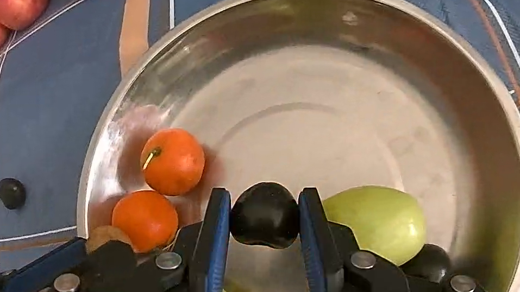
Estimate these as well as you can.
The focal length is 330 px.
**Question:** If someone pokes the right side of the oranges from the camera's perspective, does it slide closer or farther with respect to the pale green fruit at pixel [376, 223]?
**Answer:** Farther.

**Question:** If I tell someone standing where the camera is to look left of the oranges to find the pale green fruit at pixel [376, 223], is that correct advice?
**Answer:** No.

